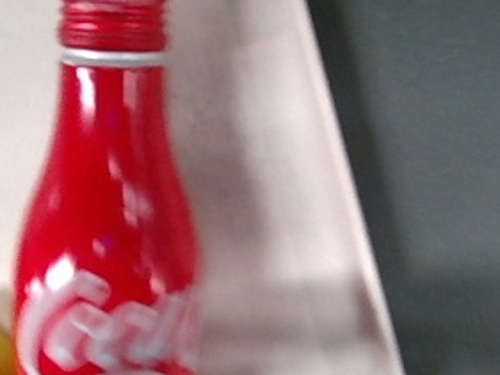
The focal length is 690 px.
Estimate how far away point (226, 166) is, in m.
0.21
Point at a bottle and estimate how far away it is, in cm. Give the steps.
Pixel: (105, 320)
Endpoints: (15, 284), (196, 284)
Span in the image = 196 - 15 = 181 px
Physical span ≈ 4.8 cm
Distance = focal length · physical span / span in the image = 690 · 4.8 / 181 = 18.3 cm
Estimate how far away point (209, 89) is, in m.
0.21
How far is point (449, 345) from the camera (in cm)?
20.5
